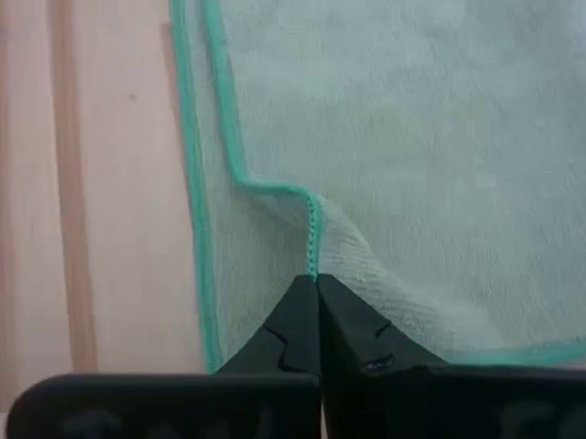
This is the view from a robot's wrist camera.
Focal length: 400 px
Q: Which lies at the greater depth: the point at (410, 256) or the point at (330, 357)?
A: The farther one is the point at (410, 256).
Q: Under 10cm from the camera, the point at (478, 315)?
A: no
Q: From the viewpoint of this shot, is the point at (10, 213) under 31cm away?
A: yes
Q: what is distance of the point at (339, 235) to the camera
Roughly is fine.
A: Depth: 14cm.
